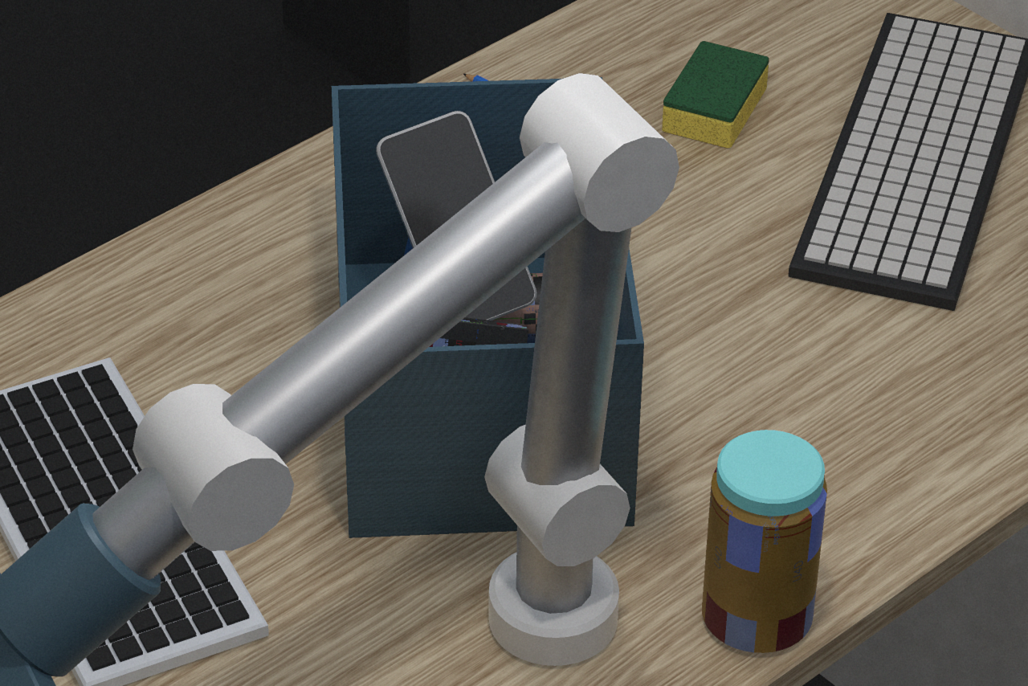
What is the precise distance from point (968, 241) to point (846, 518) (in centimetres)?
31.7

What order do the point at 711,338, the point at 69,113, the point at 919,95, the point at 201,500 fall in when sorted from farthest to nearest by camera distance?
the point at 69,113 > the point at 919,95 > the point at 711,338 > the point at 201,500

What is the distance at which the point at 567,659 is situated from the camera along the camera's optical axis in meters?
1.98

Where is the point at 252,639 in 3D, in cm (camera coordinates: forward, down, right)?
(199.3, 19.8, -17.5)

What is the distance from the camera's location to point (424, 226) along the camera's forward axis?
2.11m

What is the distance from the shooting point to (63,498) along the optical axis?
2.08 meters

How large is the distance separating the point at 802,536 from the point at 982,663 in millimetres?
1106

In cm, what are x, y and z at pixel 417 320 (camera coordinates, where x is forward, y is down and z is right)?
(170.9, -1.3, -5.6)

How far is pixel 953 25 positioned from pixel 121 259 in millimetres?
743

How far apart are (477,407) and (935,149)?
0.57m

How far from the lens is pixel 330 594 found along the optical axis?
2.03 m

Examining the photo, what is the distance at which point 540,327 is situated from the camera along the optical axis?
72.32 inches

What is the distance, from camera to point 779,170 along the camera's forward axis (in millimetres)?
2393

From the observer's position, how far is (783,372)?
7.247 feet

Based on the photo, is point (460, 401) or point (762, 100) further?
point (762, 100)

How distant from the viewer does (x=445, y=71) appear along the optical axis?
2.49 metres

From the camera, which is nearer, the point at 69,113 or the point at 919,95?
the point at 919,95
